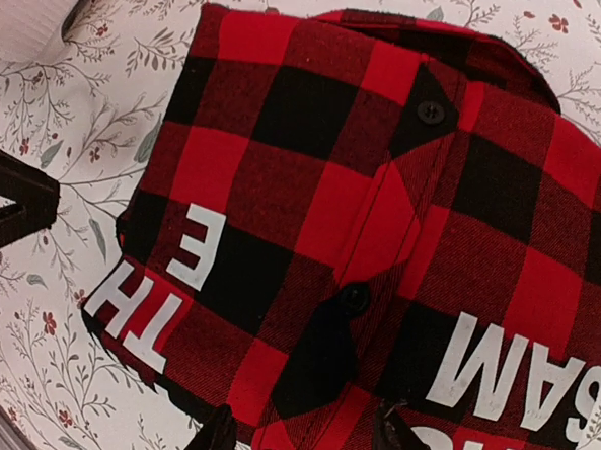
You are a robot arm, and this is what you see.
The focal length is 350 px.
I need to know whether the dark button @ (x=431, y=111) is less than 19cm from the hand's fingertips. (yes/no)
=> yes
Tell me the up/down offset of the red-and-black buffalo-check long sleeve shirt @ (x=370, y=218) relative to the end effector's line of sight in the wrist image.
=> Offset is 4.0cm up.
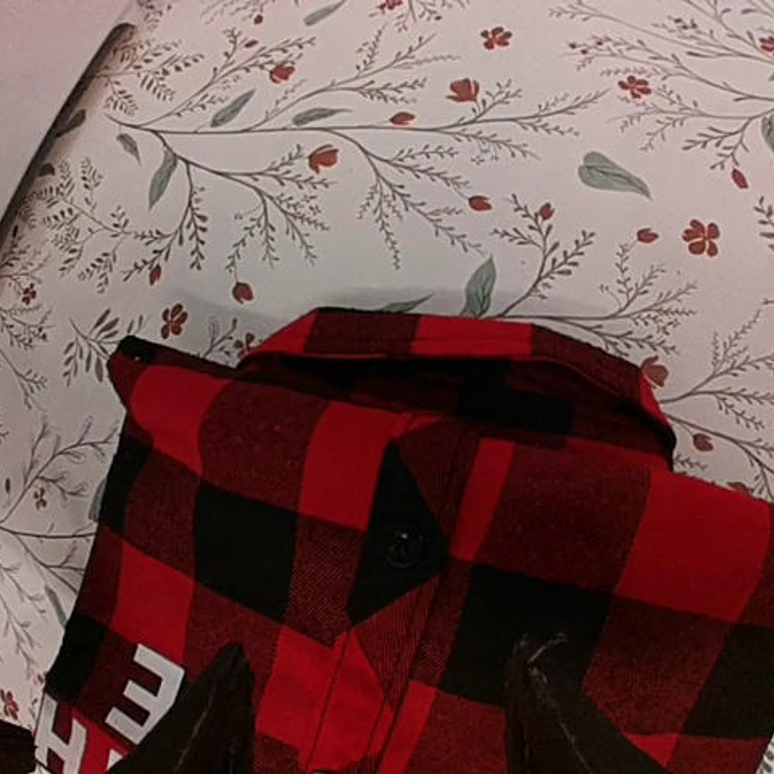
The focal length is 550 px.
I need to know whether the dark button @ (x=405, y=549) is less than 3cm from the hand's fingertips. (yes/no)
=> no
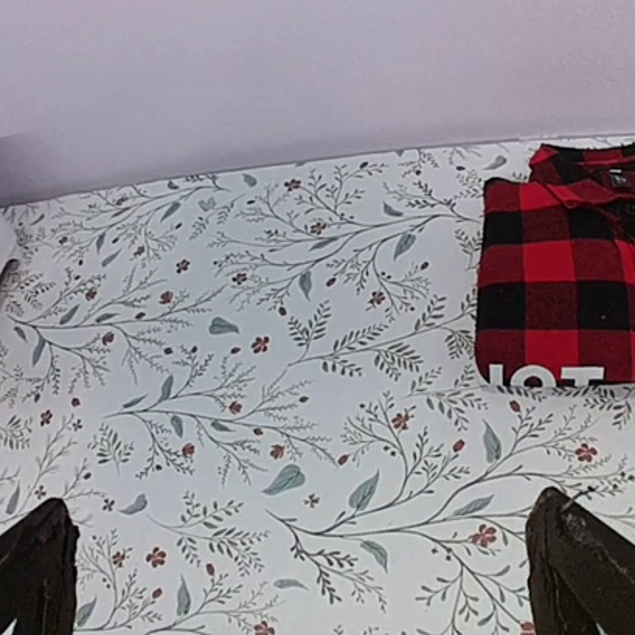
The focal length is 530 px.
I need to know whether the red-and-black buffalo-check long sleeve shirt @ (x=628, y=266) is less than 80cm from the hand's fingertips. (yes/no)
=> yes
